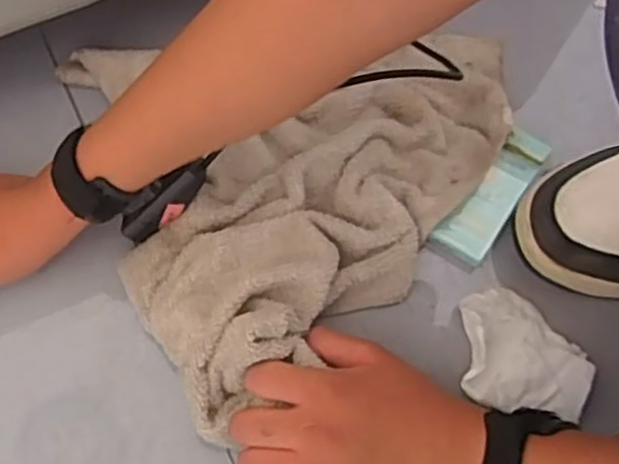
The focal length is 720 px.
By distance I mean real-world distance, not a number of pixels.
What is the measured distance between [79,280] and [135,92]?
152 millimetres

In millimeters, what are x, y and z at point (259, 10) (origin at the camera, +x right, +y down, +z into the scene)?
(-24, -105, 341)

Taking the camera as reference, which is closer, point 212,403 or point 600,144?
point 212,403

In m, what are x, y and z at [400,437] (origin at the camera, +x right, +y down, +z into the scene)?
(0.051, 0.117, 0.416)

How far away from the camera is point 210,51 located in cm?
36.0

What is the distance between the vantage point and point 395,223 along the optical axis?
501mm

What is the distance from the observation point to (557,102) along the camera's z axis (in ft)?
1.946

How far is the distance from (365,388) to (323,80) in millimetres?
178

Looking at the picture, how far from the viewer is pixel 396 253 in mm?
498

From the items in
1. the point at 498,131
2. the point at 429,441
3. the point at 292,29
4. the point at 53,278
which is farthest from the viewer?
the point at 498,131

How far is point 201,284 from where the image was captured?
0.457 meters

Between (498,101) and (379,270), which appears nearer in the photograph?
(379,270)

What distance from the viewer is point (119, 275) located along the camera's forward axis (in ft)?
1.580

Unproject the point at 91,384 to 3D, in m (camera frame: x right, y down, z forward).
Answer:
(-0.144, 0.101, 0.461)

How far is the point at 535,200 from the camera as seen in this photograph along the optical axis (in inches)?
19.98

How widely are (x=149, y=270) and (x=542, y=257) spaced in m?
0.260

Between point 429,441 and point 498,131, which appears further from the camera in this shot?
point 498,131

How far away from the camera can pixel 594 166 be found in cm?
51.3

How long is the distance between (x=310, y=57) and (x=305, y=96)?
29 millimetres

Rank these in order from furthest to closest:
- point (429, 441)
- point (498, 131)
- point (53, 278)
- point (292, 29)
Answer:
point (498, 131) > point (53, 278) > point (429, 441) > point (292, 29)

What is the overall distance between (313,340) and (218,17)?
20.4cm

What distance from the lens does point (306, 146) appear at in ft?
1.716

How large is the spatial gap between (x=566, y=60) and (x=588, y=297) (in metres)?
0.212
